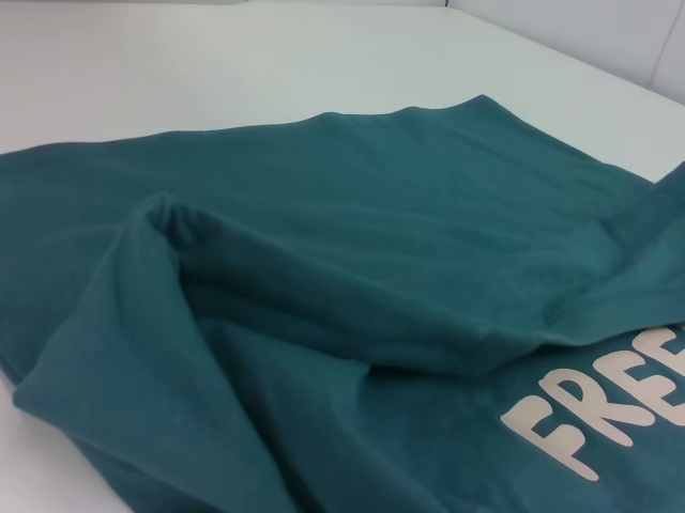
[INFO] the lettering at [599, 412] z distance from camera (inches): 12.4
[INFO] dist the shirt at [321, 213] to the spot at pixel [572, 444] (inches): 8.4
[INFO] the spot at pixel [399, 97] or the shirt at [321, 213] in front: shirt at [321, 213]
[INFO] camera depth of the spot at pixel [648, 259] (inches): 17.6
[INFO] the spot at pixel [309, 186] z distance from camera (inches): 18.1
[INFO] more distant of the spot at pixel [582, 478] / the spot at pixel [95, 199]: spot at pixel [95, 199]
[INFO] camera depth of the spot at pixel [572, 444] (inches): 11.6
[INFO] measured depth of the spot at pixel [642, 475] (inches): 11.2
